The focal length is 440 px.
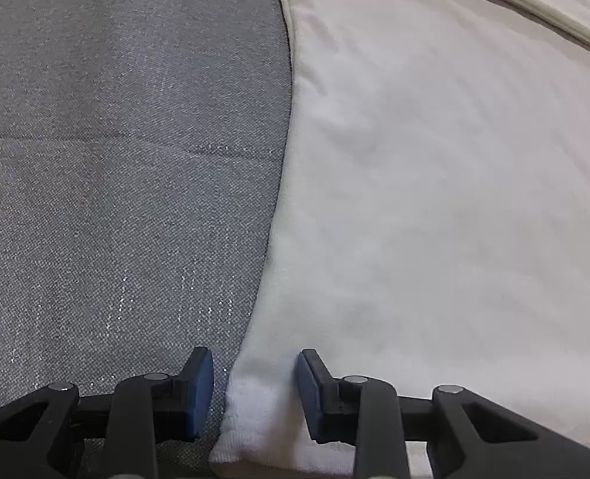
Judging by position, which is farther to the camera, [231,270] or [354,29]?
[354,29]

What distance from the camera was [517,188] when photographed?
0.727 ft

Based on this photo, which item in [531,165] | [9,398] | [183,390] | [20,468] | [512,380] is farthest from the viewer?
[531,165]

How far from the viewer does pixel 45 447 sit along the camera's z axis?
0.203 ft

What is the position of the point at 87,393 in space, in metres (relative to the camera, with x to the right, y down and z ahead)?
(-0.078, 0.058, 0.146)

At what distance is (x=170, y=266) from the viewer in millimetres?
171

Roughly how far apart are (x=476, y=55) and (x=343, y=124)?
0.398ft

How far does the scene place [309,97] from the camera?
0.208 metres

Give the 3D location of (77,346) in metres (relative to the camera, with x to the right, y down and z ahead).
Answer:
(-0.084, 0.041, 0.152)

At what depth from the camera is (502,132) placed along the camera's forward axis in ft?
0.763

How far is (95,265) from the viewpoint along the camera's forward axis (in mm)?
164

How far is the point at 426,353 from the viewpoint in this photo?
0.581 feet

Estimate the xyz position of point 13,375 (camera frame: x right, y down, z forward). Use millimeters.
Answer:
(-110, 53, 141)

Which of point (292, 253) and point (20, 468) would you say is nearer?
point (20, 468)

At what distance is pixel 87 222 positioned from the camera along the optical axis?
0.554 feet

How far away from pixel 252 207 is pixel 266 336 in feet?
0.185

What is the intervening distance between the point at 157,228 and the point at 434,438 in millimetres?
133

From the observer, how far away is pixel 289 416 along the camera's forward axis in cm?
15.1

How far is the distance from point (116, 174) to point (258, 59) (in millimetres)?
96

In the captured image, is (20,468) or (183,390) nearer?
(20,468)

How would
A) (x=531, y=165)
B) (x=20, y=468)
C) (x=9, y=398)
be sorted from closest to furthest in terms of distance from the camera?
(x=20, y=468) → (x=9, y=398) → (x=531, y=165)

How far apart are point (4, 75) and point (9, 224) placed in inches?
3.53

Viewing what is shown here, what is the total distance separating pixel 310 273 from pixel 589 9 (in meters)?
0.422
